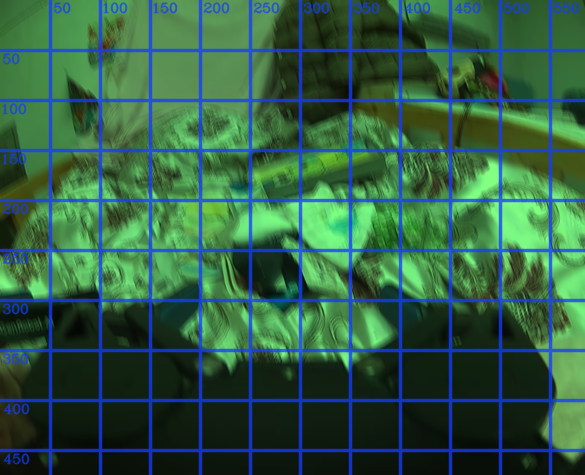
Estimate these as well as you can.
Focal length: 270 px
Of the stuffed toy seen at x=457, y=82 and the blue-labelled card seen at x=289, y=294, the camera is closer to the blue-labelled card.
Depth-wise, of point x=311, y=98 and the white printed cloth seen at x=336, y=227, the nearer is the white printed cloth seen at x=336, y=227.
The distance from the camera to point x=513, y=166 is 0.322 meters.
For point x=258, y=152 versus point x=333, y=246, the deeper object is point x=258, y=152.
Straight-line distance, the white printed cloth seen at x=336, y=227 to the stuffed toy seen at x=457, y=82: 0.582 meters.
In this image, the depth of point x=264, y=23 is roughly 1.122 meters.
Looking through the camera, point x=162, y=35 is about 1.012 meters away.
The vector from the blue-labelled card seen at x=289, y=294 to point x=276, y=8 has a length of 1.455 meters.
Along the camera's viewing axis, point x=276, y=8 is 1.096 meters out.
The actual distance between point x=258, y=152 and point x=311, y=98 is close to 0.334 meters.
